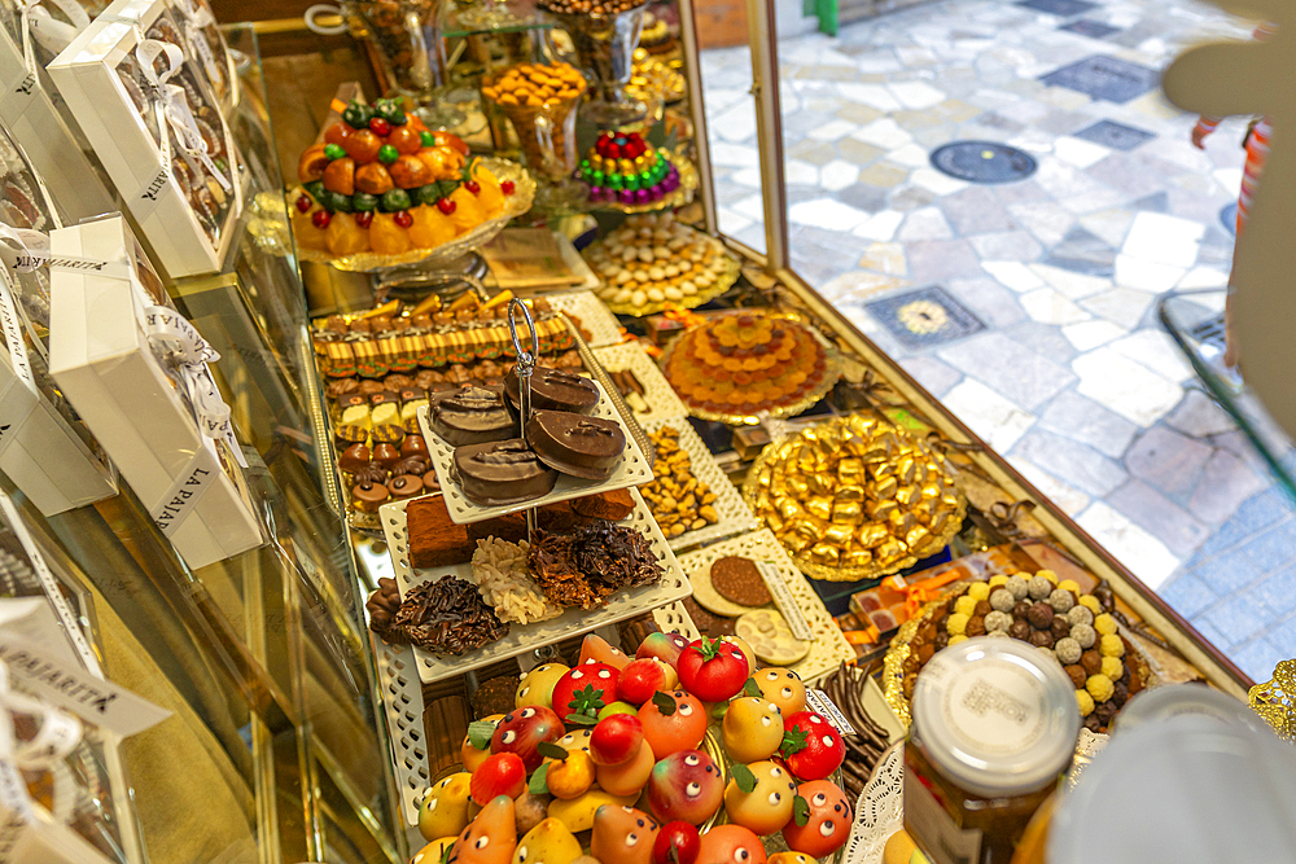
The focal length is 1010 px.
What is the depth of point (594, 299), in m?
1.239
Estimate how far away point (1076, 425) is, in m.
1.282
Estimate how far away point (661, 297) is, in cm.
124.5
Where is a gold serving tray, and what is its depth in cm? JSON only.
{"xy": [451, 246], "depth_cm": 110.6}
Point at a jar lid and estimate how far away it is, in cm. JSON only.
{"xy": [995, 715], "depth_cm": 43.5}
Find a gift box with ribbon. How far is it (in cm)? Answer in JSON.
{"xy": [147, 390], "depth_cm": 51.6}
